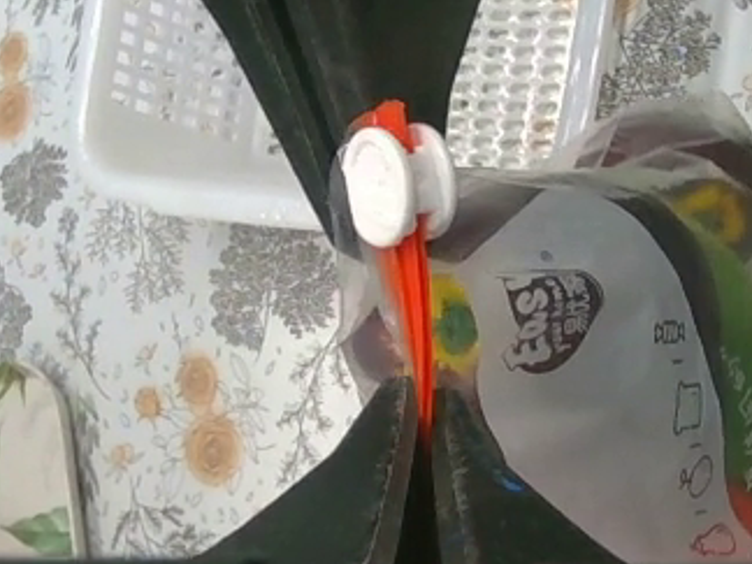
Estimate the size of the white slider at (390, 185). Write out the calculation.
True span ≈ 1.6 cm
Opposite edges: (346, 193), (454, 174)
Apparent span = √((454 − 346)² + (193 − 174)²) = 110 px
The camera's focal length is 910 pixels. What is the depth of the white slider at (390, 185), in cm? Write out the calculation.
Depth = focal length × true span ÷ apparent span = 910 × 1.6 ÷ 110 = 13.2 cm
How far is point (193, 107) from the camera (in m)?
0.500
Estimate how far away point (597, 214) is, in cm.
16.5
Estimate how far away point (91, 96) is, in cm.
44.8
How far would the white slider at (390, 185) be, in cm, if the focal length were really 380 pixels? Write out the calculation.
Depth = focal length × true span ÷ apparent span = 380 × 1.6 ÷ 110 = 5.5 cm
